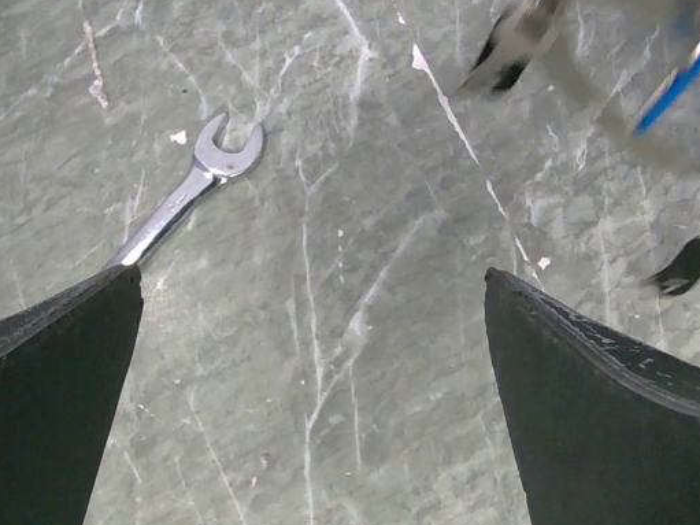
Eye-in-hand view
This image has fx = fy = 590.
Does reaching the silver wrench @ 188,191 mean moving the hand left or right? left
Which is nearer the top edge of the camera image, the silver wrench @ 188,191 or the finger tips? the silver wrench @ 188,191
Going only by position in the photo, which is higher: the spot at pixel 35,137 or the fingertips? the spot at pixel 35,137
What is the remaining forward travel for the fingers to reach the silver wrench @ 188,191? 180 mm
